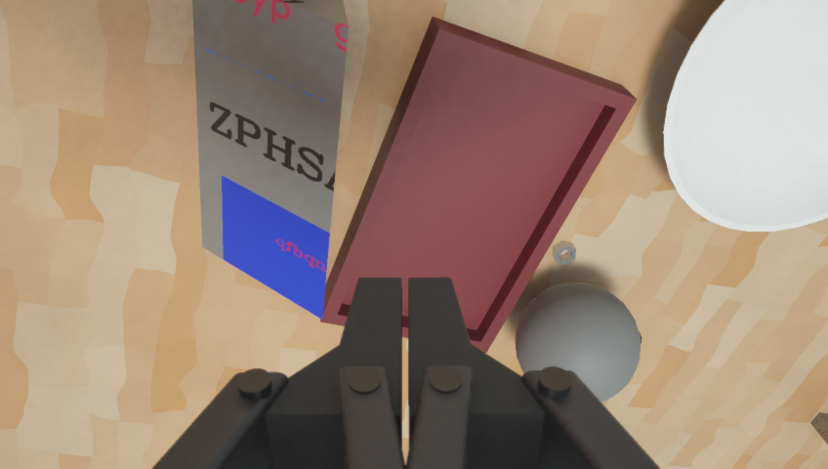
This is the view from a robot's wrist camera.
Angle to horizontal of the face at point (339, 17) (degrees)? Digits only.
90

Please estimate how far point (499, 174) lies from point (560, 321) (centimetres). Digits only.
7

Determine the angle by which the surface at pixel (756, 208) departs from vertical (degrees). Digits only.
41

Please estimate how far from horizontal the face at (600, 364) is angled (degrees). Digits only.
24

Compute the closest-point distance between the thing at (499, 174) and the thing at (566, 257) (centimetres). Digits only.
1

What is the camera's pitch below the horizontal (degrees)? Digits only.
54

